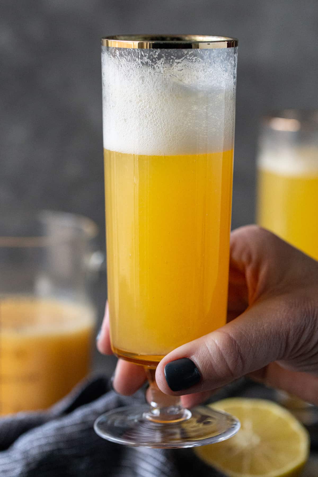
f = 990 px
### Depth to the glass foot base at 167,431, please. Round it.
roughly 42 cm

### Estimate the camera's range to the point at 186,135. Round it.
roughly 38 cm

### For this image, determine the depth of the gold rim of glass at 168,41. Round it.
roughly 37 cm

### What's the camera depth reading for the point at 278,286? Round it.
roughly 42 cm

